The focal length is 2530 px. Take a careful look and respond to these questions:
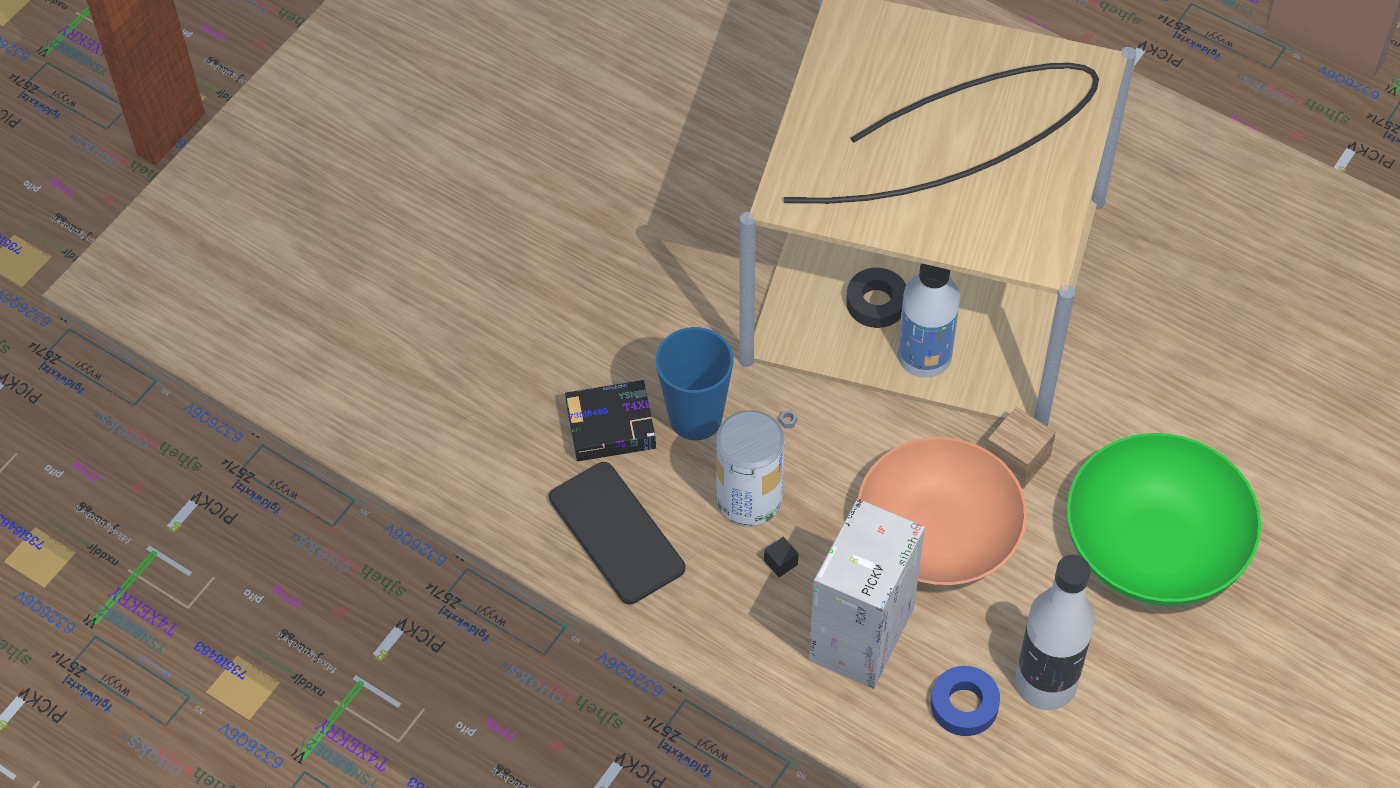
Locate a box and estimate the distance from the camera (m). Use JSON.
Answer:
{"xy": [865, 592], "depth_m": 2.303}

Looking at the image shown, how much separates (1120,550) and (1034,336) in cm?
26.1

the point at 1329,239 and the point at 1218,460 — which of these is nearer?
the point at 1218,460

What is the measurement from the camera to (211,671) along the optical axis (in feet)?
10.886

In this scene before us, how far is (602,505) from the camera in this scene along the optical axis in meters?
2.539

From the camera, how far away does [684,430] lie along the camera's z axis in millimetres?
2571

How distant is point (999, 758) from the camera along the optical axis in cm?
239.8

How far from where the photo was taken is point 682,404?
2.516 m

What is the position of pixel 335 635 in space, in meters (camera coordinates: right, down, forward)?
(-0.482, 0.319, 3.344)

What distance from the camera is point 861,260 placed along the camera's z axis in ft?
8.836

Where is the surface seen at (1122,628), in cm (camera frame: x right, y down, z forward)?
(41.3, 22.9, 246.9)

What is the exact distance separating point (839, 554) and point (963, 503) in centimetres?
25.9

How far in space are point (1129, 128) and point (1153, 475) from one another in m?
0.453

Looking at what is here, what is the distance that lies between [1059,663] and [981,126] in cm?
53.3

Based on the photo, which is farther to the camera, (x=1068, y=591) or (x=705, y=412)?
(x=705, y=412)

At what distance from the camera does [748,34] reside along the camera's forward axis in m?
2.870

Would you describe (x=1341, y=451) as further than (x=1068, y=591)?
Yes

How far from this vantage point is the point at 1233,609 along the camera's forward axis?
2.479m
